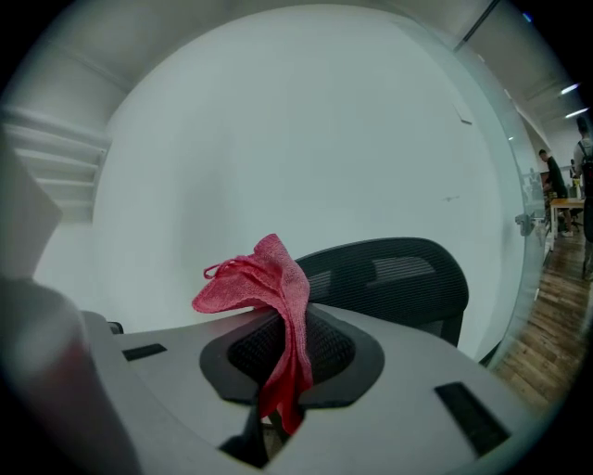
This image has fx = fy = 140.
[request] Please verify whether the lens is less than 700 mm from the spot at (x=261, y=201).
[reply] Yes.
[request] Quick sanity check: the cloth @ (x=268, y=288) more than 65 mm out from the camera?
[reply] Yes.
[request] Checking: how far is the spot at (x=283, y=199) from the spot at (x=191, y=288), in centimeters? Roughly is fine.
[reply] 38
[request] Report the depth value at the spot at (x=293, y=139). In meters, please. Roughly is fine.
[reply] 0.29
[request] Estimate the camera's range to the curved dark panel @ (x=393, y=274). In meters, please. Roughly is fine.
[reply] 0.16
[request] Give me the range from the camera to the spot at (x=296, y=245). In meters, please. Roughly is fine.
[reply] 0.31
